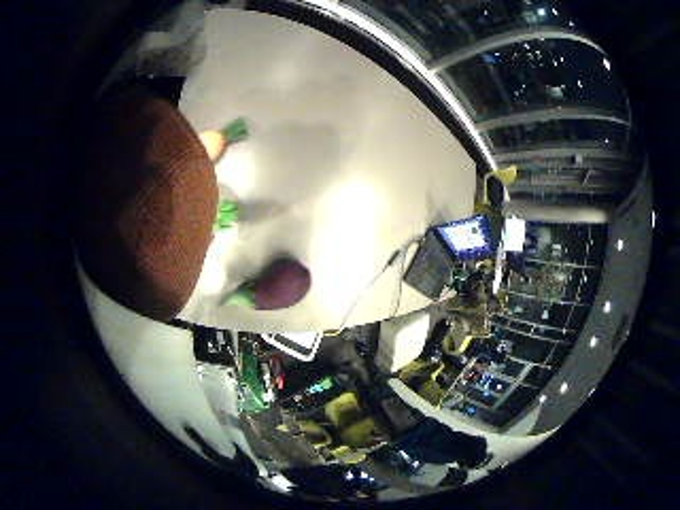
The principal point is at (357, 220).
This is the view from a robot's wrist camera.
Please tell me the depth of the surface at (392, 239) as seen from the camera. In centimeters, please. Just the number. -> 54.2
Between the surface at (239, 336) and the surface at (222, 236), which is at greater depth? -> surface at (239, 336)
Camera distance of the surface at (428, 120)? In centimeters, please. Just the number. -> 63.9
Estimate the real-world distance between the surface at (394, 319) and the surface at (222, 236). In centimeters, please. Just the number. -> 156.3
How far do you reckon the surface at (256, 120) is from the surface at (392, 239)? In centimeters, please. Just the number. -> 53.2
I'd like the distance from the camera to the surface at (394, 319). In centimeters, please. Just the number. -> 132.2
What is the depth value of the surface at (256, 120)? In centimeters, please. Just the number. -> 29.6
